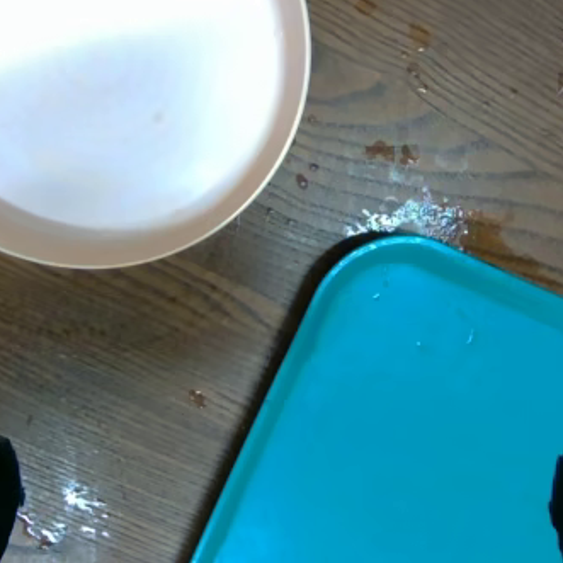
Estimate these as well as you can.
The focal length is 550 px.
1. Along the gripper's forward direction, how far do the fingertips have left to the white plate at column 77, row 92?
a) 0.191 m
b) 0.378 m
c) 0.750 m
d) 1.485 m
a)
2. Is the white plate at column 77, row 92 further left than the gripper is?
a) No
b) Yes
b)
